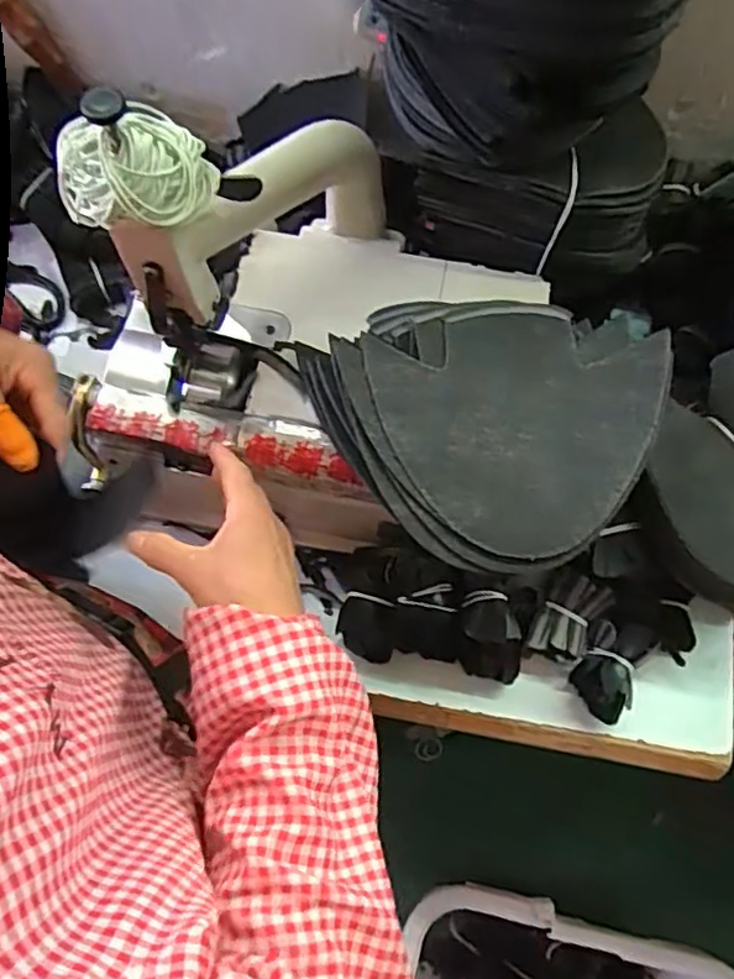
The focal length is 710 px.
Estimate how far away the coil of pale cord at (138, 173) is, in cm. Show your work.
Endpoints: (56, 173), (220, 173)
Real span ≈ 9.3 cm
Apparent span = 220 − 56 = 164 px
Distance from the camera = focal length × real span ÷ apparent span = 710 × 9.3 ÷ 164 = 40.3 cm
